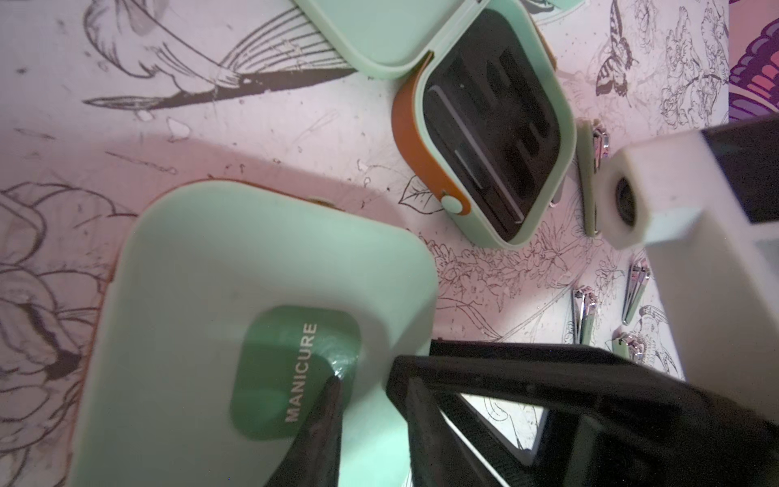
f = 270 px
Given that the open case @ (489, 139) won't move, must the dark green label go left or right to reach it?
right
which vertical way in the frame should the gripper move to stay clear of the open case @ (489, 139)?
down
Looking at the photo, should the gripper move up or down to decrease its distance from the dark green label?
up
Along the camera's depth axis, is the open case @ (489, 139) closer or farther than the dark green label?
farther
